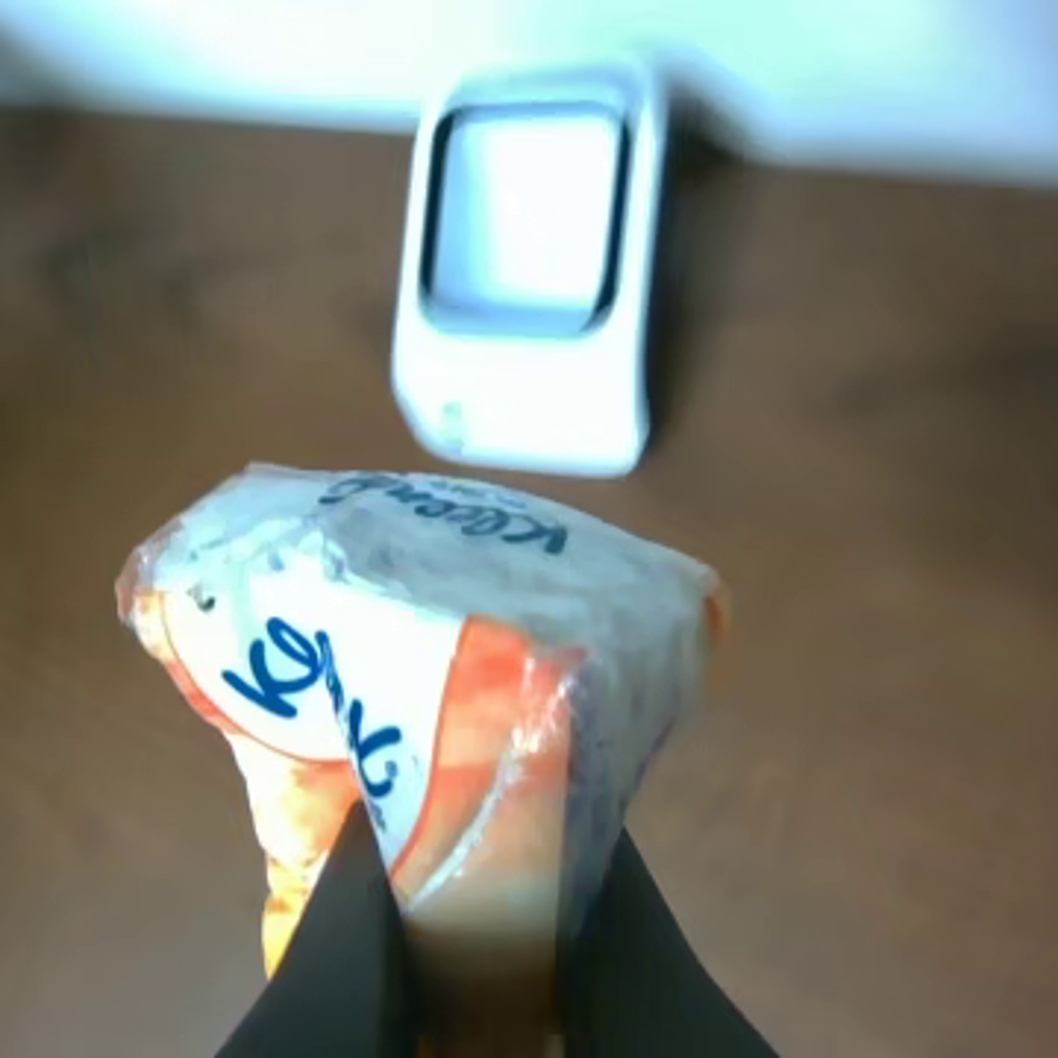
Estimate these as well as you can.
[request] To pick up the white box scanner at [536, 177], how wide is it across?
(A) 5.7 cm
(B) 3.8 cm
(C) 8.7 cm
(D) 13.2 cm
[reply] C
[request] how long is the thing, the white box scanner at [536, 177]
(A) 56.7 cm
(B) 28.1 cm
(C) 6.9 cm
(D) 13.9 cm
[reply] D
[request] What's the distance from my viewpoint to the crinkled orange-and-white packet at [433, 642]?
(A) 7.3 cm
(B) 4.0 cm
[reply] A
